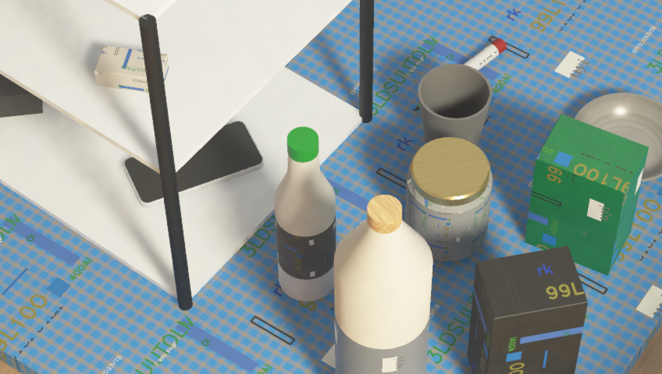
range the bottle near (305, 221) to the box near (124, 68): 0.2 m.
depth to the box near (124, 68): 1.7 m.
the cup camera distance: 2.0 m.
